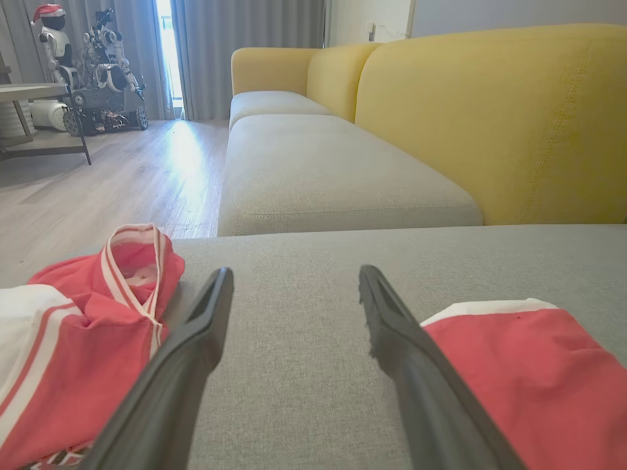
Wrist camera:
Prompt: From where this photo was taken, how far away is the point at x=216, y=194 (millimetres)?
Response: About 1606 mm

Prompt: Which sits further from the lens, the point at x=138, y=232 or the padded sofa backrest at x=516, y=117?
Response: The padded sofa backrest at x=516, y=117

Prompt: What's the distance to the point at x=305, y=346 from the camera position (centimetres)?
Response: About 25.9 cm

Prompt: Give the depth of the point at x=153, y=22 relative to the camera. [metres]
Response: About 2.997 m

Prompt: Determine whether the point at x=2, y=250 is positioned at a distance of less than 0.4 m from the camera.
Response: No

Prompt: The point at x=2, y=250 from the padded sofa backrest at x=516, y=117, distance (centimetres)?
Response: About 156.8 cm

